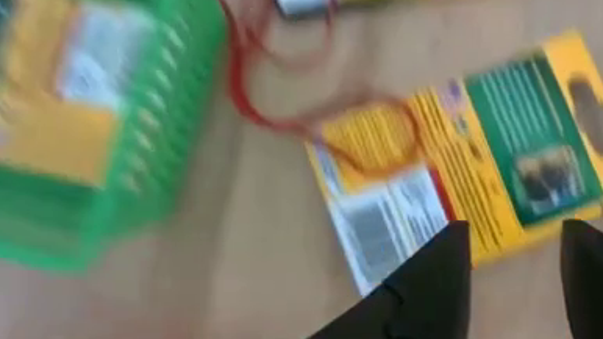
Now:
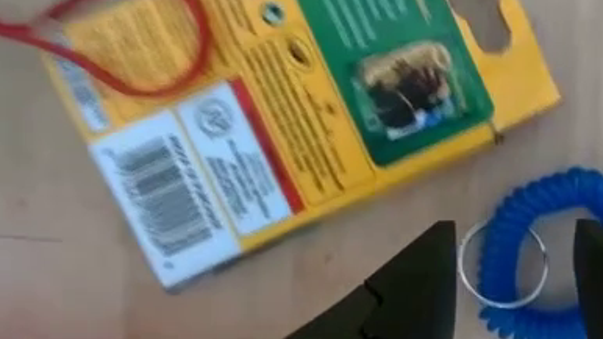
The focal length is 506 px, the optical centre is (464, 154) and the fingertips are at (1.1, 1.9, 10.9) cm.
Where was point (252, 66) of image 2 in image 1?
[444, 158]
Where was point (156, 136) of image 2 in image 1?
[374, 201]
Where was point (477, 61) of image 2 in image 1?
[593, 161]
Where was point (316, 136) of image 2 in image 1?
[483, 207]
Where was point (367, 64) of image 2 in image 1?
[521, 160]
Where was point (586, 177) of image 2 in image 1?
out of view
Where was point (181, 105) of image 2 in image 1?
[393, 181]
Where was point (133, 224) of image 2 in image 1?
[350, 260]
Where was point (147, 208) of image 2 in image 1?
[361, 251]
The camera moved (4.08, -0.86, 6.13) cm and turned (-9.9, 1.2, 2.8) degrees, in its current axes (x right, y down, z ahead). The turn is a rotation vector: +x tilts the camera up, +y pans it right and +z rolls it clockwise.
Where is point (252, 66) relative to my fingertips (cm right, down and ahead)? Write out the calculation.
In image 1: (444, 158)
Lens distortion: small
Without the rotation = (444, 158) rotated by (9.9, -1.2, -2.8) degrees = (431, 71)
Disparity in x = 431 − 252 = 179 px
Pixels from centre = 431 − 464 = -33 px
Depth = (focal length × move right − pixels from centre × move ahead) / disparity = (506 × 4.08 − (-33) × 6.13) / 179 = (2064.48 − (-202.29)) / 179 = 2266.77 / 179 = 12.7 cm
Right of the camera = (x − centre x) × depth / focal length = (252 − 464) × 12.7 / 506 = -5.3 cm
Down from the camera = (y − centre y) × depth / focal length = (66 − 154) × 12.7 / 506 = -2.2 cm
From the fingertips = (right, down, depth) − fingertips = (-5.3, -2.2, 12.7) − (1.1, 1.9, 10.9) = (-6.4, -4.1, 1.8) cm
Between the fingers? no
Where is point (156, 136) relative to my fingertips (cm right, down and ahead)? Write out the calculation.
In image 1: (374, 201)
Lens distortion: small
Without the rotation = (374, 201) rotated by (9.9, -1.2, -2.8) degrees = (363, 118)
Disparity in x = 363 − 156 = 207 px
Pixels from centre = 363 − 464 = -101 px
Depth = (focal length × move right − pixels from centre × move ahead) / disparity = (506 × 4.08 − (-101) × 6.13) / 207 = (2064.48 − (-619.13)) / 207 = 2683.61 / 207 = 13.0 cm
Right of the camera = (x − centre x) × depth / focal length = (156 − 464) × 13.0 / 506 = -7.9 cm
Down from the camera = (y − centre y) × depth / focal length = (136 − 154) × 13.0 / 506 = -0.5 cm
From the fingertips = (right, down, depth) − fingertips = (-7.9, -0.5, 13.0) − (1.1, 1.9, 10.9) = (-9.0, -2.4, 2.1) cm
Between the fingers? no
